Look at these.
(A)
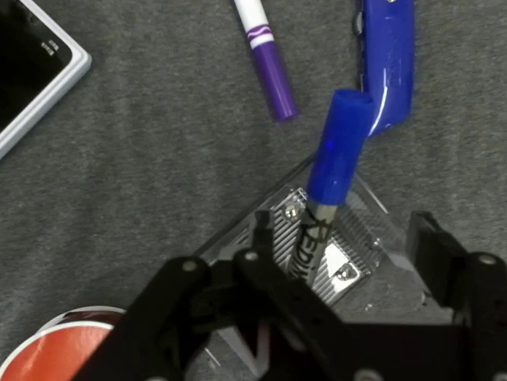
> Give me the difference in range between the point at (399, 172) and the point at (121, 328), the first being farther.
About 0.154 metres.
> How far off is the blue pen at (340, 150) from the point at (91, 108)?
About 0.161 metres.
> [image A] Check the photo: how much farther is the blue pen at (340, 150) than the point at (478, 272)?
About 0.034 metres.
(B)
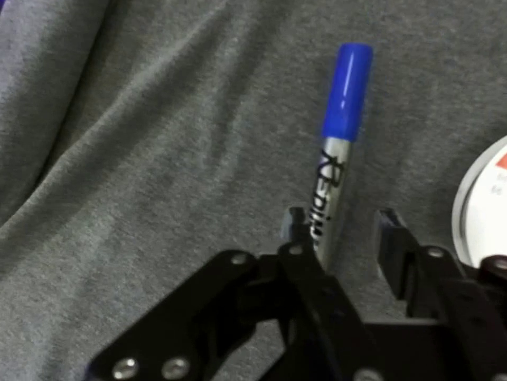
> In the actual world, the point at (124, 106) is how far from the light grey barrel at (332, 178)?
About 0.135 metres.
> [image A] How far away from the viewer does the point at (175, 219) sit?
About 0.240 metres.
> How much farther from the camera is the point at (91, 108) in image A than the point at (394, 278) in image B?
0.093 metres.
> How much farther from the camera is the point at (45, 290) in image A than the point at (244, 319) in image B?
0.121 metres.
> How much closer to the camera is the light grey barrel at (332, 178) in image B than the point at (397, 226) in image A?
0.055 metres.
